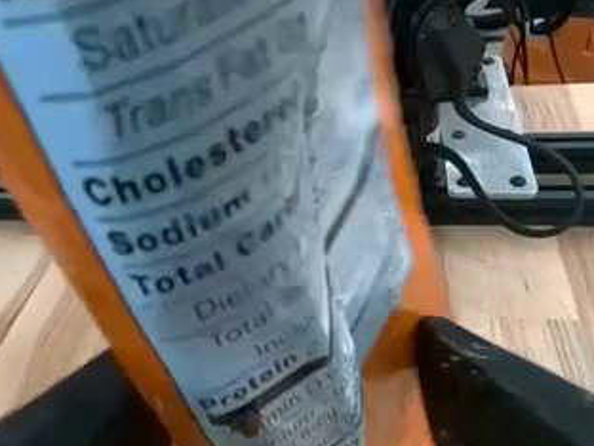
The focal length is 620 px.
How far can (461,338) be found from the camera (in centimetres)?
9.7

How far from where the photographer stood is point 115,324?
0.063m

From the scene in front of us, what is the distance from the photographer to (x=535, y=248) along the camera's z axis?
388 mm

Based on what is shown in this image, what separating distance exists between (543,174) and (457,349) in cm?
37.0

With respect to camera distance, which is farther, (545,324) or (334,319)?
(545,324)

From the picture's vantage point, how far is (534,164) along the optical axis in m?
0.428

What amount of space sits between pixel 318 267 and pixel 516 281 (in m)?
0.321

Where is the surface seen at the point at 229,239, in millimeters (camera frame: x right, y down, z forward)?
(-7, 2, 60)

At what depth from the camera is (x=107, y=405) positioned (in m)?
0.068

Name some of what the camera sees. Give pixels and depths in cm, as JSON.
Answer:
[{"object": "narrow nutrition panel", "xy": [198, 138], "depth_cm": 5.3}]

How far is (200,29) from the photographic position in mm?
49

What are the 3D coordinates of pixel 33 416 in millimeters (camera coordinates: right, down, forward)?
(-29, 21, 64)

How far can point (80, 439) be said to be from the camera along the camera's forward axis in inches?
2.37

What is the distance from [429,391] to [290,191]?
0.054 meters

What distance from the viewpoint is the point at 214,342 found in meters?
0.066

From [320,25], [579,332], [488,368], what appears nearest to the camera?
[320,25]

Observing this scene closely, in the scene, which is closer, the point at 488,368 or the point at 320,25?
the point at 320,25

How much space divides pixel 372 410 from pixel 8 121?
70 mm
